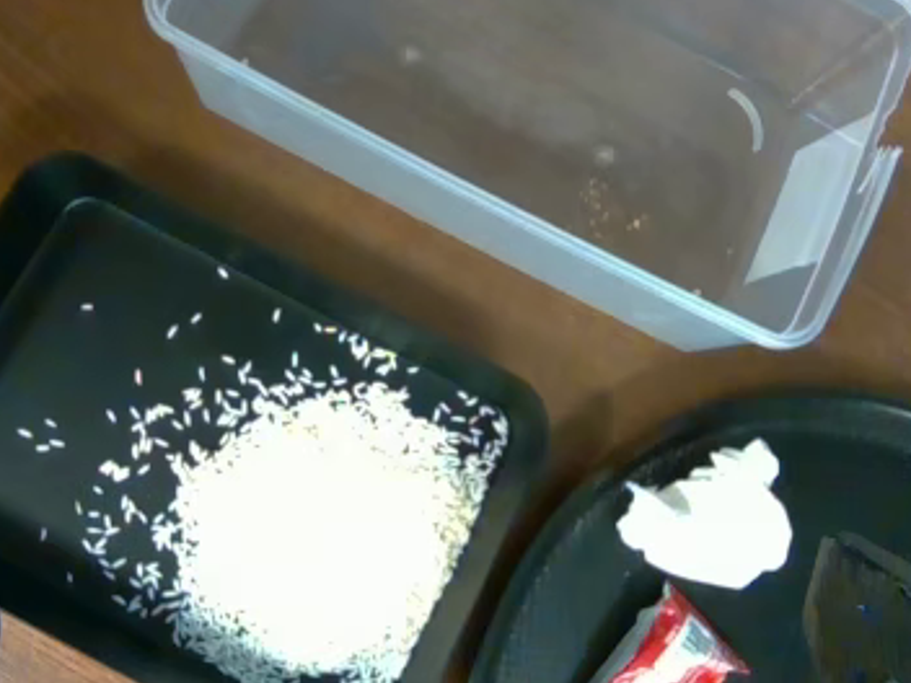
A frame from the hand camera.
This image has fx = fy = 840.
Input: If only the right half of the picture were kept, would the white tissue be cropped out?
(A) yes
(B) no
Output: (B)
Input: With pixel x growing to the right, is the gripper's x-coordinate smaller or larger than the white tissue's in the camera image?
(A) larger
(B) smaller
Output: (B)
